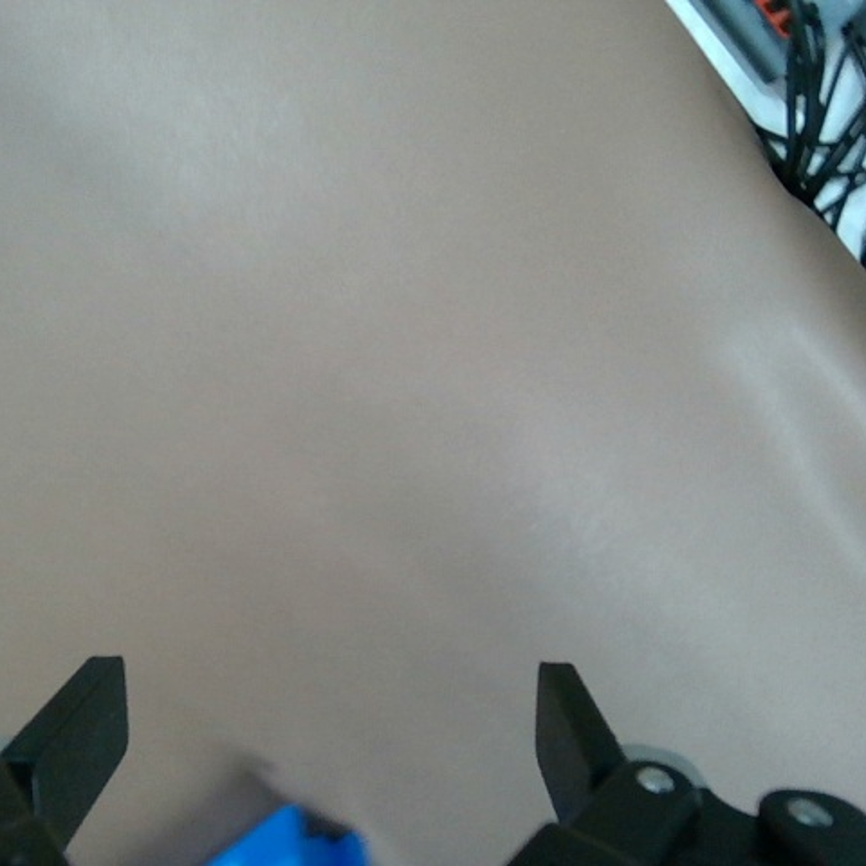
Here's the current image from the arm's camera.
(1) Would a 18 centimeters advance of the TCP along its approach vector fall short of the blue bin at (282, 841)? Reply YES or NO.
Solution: YES.
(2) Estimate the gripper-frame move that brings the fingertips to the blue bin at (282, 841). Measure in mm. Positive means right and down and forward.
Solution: [-54, 235, 286]
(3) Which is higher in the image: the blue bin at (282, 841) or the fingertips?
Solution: The fingertips.
